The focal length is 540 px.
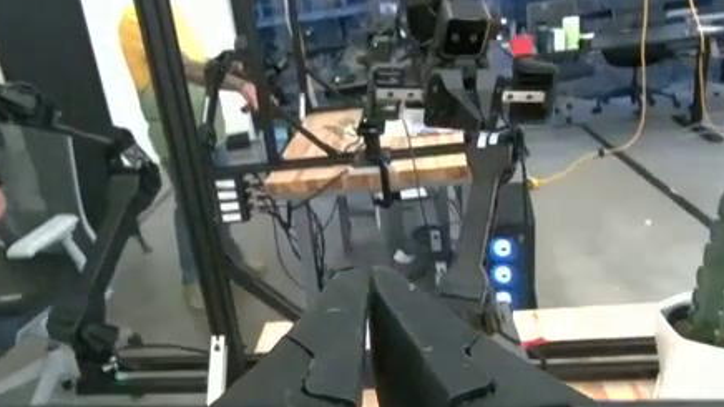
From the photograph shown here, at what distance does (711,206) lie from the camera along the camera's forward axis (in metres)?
3.12

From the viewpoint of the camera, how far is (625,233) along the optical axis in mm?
2931

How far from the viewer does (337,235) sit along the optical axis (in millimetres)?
3116

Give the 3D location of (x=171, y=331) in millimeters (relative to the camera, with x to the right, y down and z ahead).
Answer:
(-888, 596, 2466)

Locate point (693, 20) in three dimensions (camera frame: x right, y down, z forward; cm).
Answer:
(258.5, -143.0, 437.5)

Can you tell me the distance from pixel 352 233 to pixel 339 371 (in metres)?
3.05

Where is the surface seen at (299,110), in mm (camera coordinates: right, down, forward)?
(-309, -457, 2642)

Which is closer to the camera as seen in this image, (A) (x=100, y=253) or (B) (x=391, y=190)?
(A) (x=100, y=253)

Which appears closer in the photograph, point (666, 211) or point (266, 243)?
point (266, 243)

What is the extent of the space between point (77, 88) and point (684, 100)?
4.57 m

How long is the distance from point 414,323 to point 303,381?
0.077 feet

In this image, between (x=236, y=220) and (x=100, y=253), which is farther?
(x=236, y=220)

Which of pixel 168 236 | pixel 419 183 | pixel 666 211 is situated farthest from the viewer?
pixel 168 236

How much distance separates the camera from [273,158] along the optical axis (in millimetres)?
1935

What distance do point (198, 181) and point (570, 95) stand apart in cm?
483.6

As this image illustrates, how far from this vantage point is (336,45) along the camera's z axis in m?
4.70

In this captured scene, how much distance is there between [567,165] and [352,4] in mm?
2274

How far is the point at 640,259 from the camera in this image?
2669mm

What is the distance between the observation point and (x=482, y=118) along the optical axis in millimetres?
512

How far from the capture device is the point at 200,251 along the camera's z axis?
0.75 metres

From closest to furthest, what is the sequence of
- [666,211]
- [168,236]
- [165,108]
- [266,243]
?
[165,108]
[266,243]
[666,211]
[168,236]

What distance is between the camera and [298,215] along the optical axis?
2026 millimetres

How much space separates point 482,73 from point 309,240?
1.51 meters
